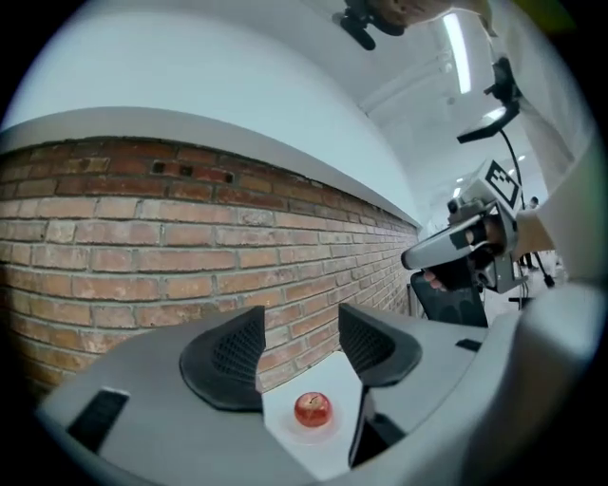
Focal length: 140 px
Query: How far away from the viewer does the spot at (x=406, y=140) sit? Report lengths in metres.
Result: Approx. 2.041 m
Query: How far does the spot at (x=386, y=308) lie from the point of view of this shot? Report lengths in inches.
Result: Approx. 31.3 in
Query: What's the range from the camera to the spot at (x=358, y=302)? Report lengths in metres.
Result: Approx. 0.613 m
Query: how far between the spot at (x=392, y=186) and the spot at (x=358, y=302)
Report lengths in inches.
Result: Approx. 37.6 in
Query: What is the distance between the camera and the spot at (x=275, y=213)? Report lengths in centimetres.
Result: Approx. 43.4 cm
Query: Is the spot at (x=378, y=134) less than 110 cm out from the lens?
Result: No
